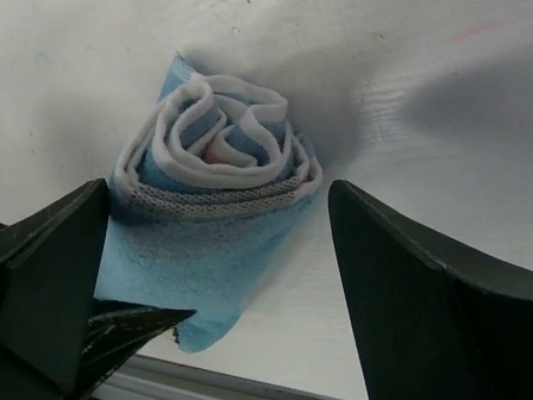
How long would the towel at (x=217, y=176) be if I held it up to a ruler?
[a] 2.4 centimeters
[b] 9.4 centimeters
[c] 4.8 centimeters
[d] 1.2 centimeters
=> [b] 9.4 centimeters
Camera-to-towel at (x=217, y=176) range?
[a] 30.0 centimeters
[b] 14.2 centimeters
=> [b] 14.2 centimeters
